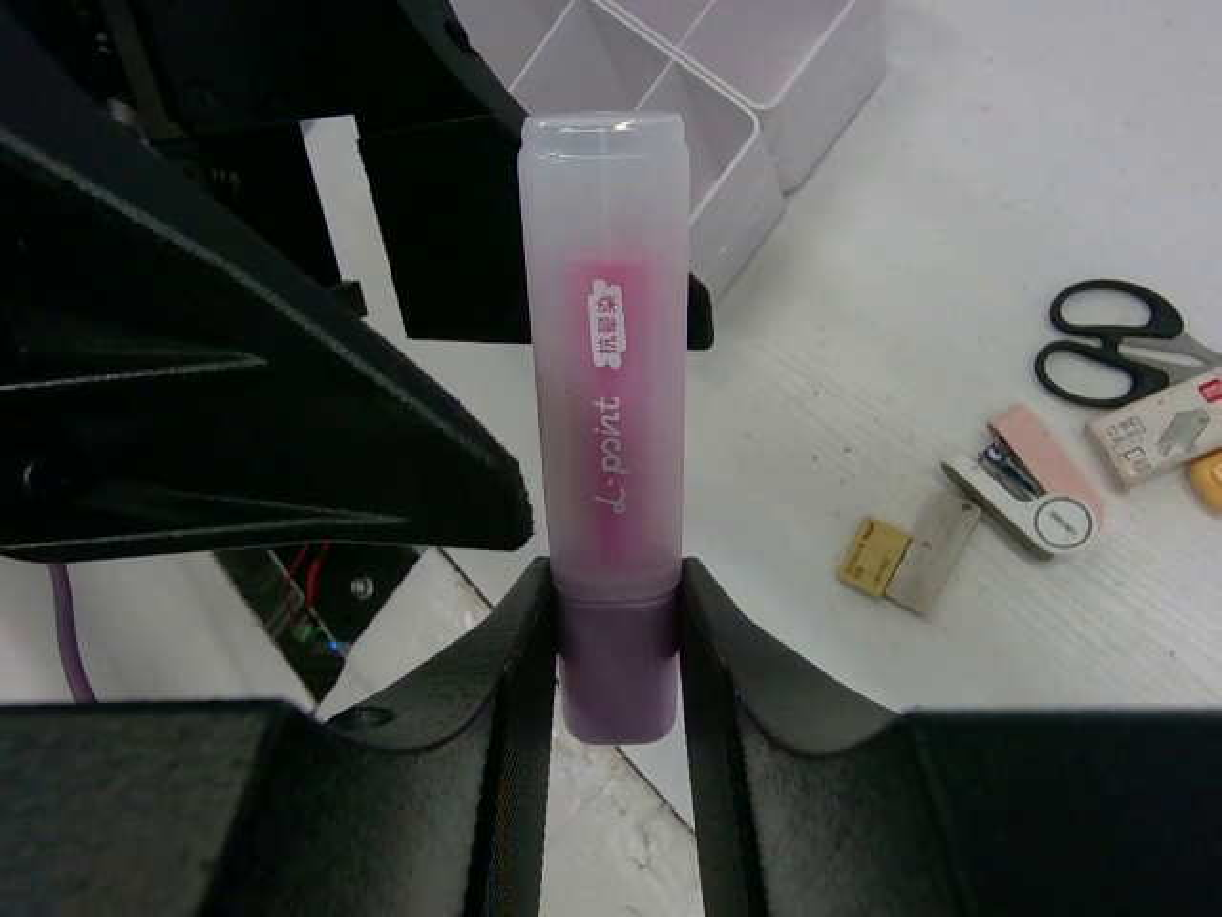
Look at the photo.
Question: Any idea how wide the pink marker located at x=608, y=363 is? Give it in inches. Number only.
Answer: 0.9

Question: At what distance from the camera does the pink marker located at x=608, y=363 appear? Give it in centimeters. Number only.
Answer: 10.6

